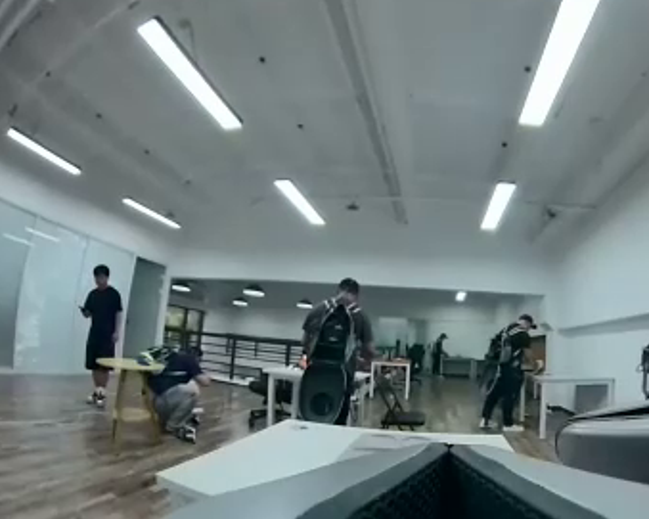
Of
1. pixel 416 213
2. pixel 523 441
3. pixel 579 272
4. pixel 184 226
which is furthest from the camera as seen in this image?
pixel 184 226

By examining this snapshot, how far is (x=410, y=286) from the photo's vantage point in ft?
16.759

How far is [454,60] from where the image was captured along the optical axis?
7.284 feet

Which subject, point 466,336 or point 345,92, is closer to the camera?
point 345,92

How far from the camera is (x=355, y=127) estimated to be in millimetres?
3613

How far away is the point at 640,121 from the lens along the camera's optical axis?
145.9 cm

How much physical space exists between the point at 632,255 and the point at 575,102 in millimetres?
1821

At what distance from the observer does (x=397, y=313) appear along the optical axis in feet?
18.954

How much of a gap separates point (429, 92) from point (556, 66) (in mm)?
1457

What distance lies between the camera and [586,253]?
298.7 cm

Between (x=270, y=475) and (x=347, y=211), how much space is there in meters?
5.418

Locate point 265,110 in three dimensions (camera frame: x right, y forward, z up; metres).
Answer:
(-0.827, 3.723, 1.845)

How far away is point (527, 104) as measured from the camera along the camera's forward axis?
1707 mm

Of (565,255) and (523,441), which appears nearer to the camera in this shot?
(523,441)

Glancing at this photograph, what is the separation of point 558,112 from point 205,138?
4.597 metres

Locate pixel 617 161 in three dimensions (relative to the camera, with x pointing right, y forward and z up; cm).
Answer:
(295.6, 199.6, 124.5)

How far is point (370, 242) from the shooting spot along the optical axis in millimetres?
5583

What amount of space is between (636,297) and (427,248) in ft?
11.945

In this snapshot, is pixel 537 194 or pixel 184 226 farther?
pixel 184 226

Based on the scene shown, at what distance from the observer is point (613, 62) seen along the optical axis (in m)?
1.389

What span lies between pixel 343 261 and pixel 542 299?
3.942m

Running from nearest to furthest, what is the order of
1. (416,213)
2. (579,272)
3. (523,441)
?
(523,441) → (579,272) → (416,213)

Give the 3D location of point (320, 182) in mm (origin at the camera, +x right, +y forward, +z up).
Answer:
(-97, 5074, 1283)
